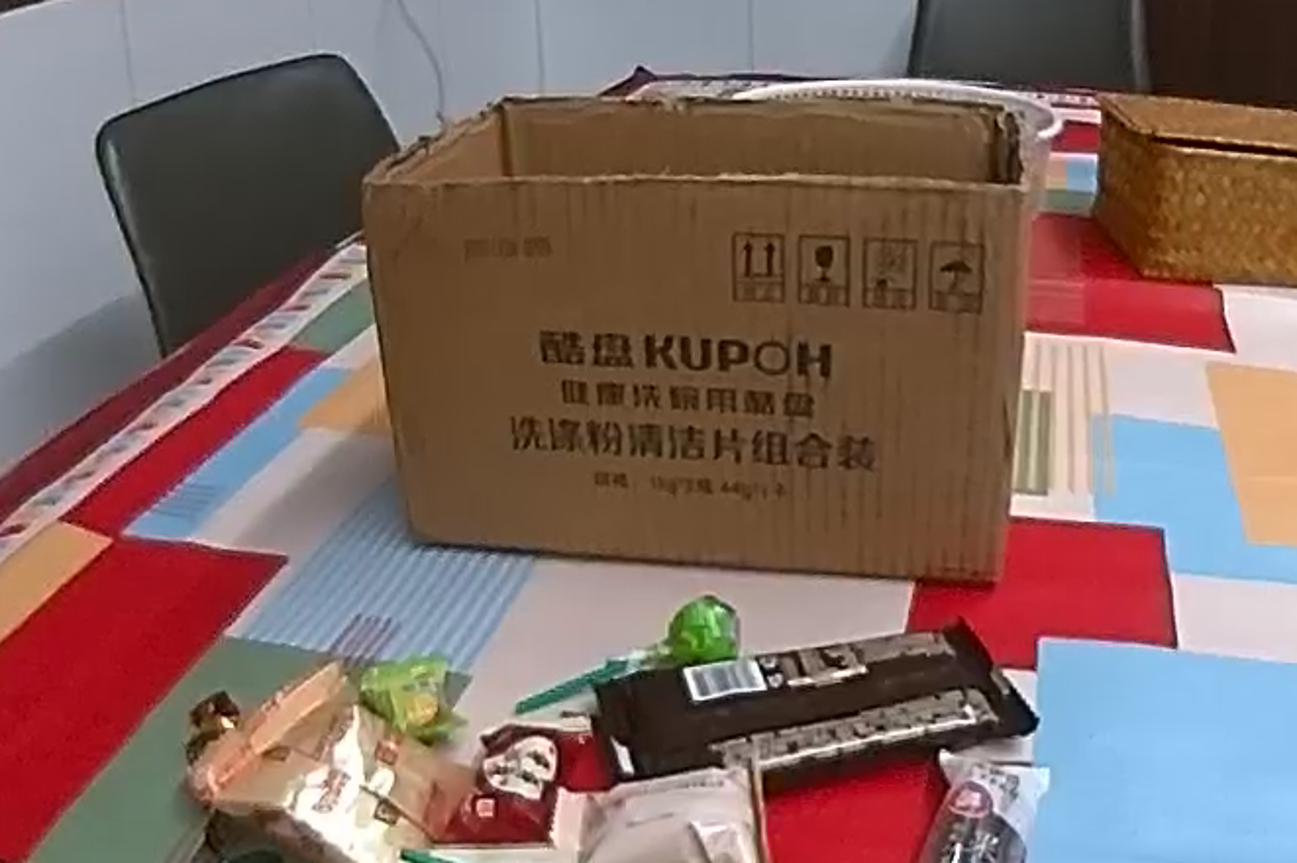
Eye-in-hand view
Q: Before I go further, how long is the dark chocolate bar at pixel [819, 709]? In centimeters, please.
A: I make the dark chocolate bar at pixel [819, 709] about 12.5 cm.
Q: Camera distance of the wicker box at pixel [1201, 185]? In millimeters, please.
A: 718 mm, roughly.
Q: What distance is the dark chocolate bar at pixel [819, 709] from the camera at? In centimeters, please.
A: 36.3 cm.
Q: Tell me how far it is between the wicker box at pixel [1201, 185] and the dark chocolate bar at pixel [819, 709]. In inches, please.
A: My estimate is 19.9 in.
